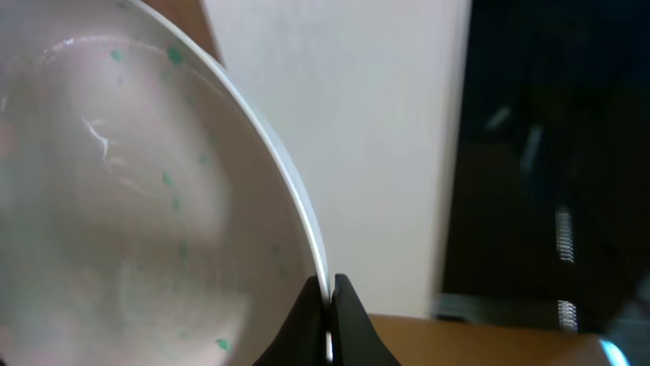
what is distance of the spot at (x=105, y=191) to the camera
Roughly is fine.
I'd say 5 inches.
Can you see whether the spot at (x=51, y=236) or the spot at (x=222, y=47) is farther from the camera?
My answer is the spot at (x=222, y=47).
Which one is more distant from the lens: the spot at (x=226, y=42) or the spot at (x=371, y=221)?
The spot at (x=371, y=221), by depth.
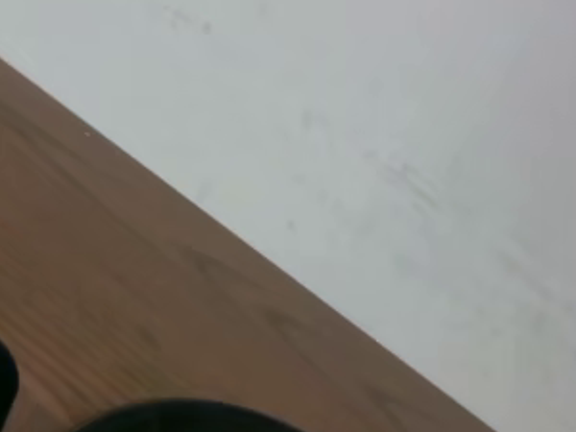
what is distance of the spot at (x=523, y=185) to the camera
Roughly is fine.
I'd say 24 inches.
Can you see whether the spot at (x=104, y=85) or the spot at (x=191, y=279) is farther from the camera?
My answer is the spot at (x=104, y=85).
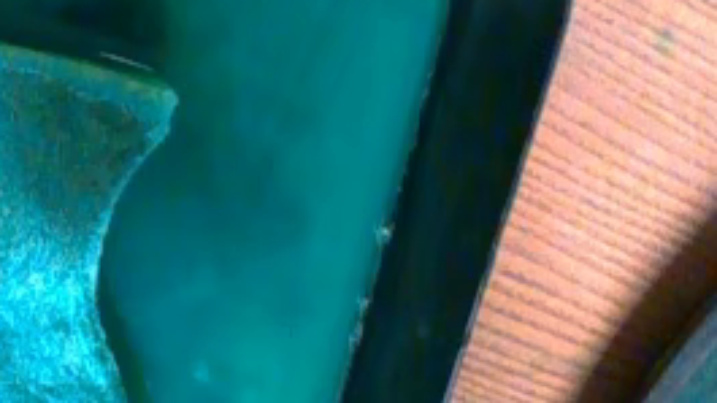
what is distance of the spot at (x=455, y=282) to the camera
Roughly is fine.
I'd say 7 inches.
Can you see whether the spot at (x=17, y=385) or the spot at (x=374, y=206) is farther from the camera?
My answer is the spot at (x=374, y=206).
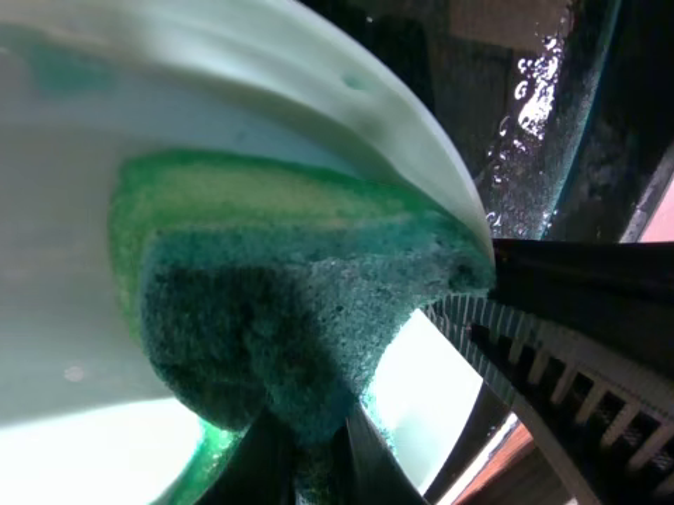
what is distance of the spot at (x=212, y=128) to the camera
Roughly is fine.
I'd say 3 inches.
